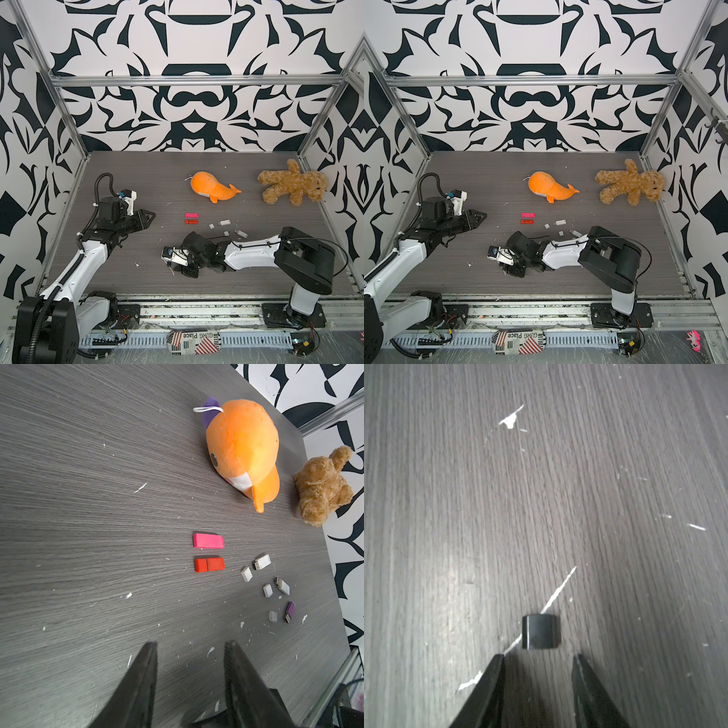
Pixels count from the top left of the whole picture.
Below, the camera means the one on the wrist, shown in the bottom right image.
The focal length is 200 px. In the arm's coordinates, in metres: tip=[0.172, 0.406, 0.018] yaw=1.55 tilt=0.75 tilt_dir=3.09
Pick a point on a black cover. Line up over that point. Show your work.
Black cover: at (542, 631)
Spot straight below the gripper: (544, 662)
Error right in the picture ≈ -0.001 m
Error up in the picture ≈ 0.014 m
Picture right, in the arm's axes = (cos(yaw), sin(yaw)) = (cos(1.55), sin(1.55)) = (0.021, 1.000)
Picture up, in the arm's axes = (-sin(yaw), cos(yaw)) = (-1.000, 0.021)
Move = error right × picture right + error up × picture up = -0.001 × (0.021, 1.000) + 0.014 × (-1.000, 0.021) = (-0.014, -0.001) m
Target = tip + move = (0.172, 0.406) + (-0.014, -0.001) = (0.158, 0.405) m
Length of the move = √((-0.014)² + (-0.001)²) = 0.014 m
Lined up already (within 0.02 m)? 0.014 < 0.02, so yes
